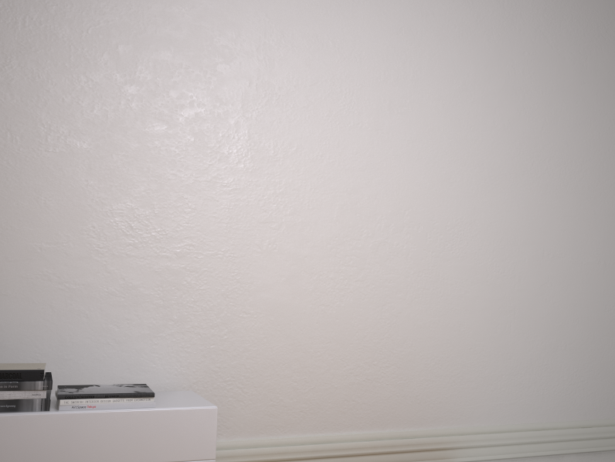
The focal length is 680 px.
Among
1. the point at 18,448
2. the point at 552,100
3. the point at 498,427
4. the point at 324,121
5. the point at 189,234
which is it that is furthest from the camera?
the point at 552,100

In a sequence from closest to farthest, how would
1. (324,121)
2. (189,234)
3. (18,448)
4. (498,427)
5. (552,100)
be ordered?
1. (18,448)
2. (189,234)
3. (324,121)
4. (498,427)
5. (552,100)

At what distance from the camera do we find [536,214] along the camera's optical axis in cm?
392

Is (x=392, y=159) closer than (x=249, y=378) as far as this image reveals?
No

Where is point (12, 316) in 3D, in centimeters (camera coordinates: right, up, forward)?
(-122, -35, 287)

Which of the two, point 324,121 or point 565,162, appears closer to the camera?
point 324,121

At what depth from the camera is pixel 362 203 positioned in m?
3.51

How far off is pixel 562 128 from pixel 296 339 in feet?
6.79

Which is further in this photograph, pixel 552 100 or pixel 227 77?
pixel 552 100

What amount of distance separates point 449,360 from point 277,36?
6.22ft

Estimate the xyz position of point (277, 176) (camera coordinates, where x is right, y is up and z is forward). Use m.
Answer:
(-0.14, 0.26, 3.35)

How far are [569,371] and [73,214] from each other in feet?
9.34

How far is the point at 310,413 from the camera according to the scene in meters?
3.32

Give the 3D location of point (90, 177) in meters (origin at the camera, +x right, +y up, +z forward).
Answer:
(-0.95, 0.23, 3.03)

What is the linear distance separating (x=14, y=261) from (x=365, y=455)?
1.88 m

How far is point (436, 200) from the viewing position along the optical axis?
12.1 feet

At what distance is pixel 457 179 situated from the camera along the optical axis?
3.74 metres

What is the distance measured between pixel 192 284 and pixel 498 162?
73.3 inches

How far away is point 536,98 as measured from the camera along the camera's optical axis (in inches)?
157

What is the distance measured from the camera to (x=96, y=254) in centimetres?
301

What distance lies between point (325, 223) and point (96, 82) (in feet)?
4.09

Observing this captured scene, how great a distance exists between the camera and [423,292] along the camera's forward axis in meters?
3.61

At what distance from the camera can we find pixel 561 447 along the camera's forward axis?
3.85m
